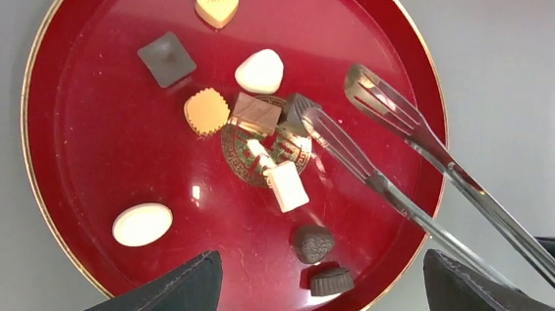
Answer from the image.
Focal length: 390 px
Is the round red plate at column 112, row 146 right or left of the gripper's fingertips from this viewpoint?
left
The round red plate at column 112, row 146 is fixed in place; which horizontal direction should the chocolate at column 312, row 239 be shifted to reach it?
left
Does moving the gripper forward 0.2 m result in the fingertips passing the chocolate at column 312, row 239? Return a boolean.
true
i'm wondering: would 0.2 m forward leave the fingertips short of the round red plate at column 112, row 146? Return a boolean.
false
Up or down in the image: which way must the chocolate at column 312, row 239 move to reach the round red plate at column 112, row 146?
up
